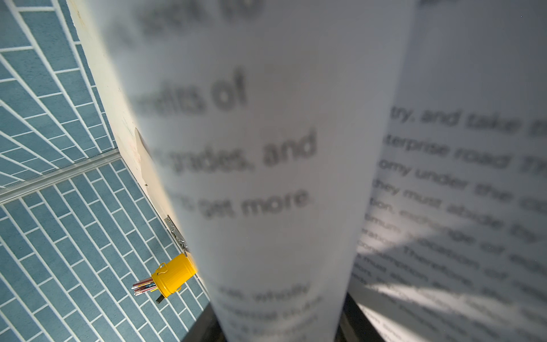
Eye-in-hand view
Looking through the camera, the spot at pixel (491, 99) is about 3.5cm away.
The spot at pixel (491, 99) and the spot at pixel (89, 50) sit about 40.0cm from each other.
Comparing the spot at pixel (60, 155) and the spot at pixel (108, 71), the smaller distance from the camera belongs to the spot at pixel (108, 71).
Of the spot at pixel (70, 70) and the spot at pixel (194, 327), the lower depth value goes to the spot at pixel (194, 327).
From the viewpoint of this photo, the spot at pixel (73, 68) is 35.1cm away.
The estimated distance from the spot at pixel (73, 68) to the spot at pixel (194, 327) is 50.5cm.
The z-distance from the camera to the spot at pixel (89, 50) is 26.1cm.
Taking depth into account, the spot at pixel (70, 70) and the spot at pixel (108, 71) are 21.0cm apart.
